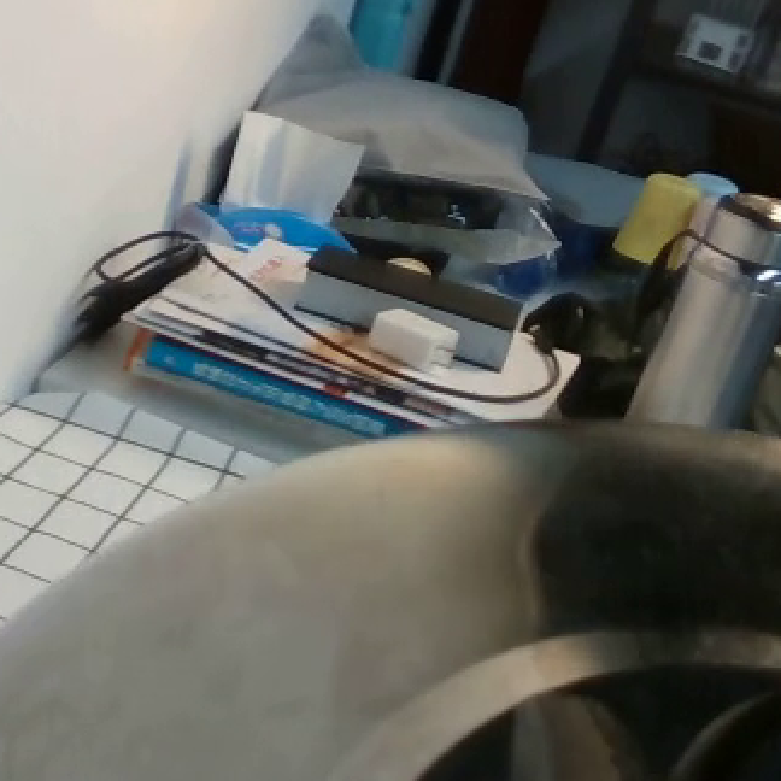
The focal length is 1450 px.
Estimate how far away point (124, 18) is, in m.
1.177
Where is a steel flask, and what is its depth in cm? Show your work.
Pixel: (719, 316)
Edge pixels: (672, 297), (777, 334)
Apparent size = √((777 − 672)² + (334 − 297)²) = 111 px
Physical size ≈ 10.9 cm
Distance = focal length × physical size ÷ apparent size = 1450 × 10.9 ÷ 111 = 142.4 cm
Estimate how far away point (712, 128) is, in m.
4.922
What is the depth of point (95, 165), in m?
1.220
